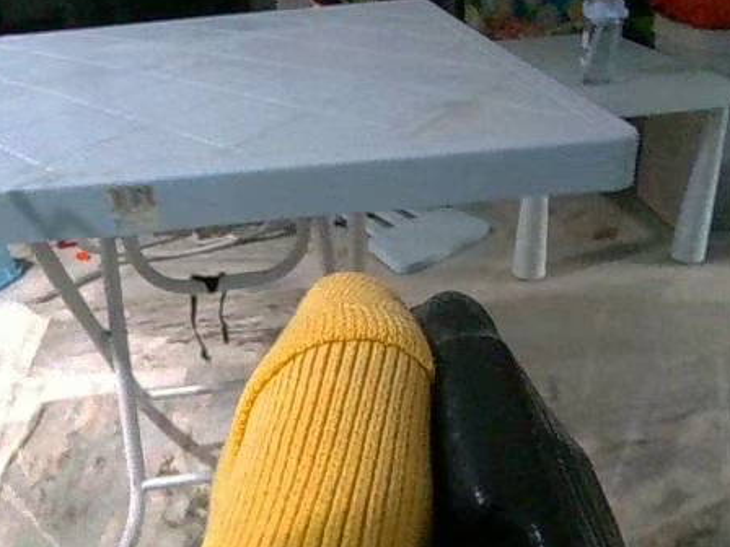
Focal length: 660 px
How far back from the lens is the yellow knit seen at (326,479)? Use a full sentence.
The depth of the yellow knit seen at (326,479) is 5.9 centimetres.

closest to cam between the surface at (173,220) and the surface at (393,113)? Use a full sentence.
Of the surface at (173,220) and the surface at (393,113), nearest the camera position is the surface at (173,220).

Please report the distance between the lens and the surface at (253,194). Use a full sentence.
The surface at (253,194) appears at a camera distance of 44.8 centimetres.

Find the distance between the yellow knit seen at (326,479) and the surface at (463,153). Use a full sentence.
Measured in 3D, the distance from the yellow knit seen at (326,479) to the surface at (463,153) is 40.8 centimetres.

